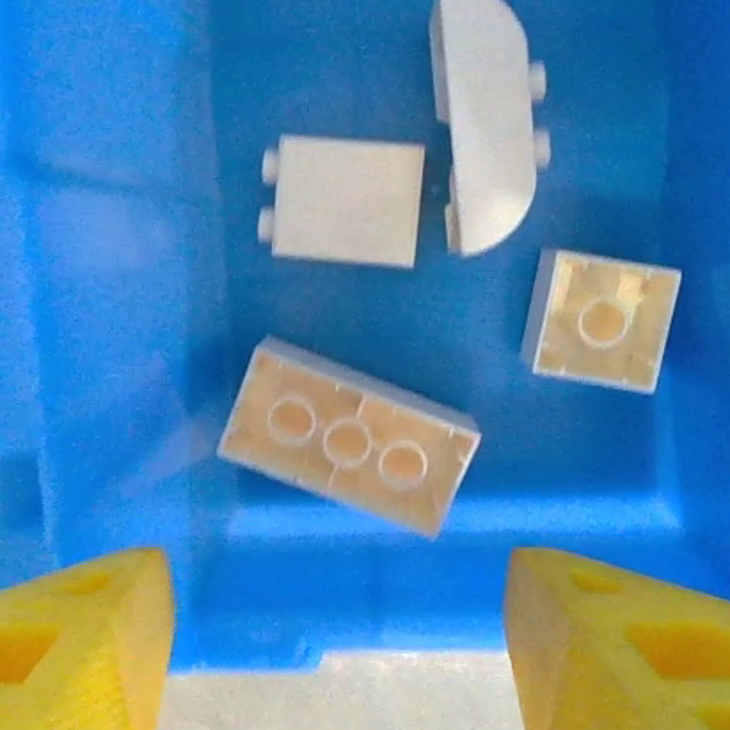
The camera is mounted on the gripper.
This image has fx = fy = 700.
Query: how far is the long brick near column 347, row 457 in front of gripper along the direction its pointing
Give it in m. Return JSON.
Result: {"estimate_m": 0.084}
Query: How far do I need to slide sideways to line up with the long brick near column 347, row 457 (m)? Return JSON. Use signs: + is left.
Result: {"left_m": -0.004}
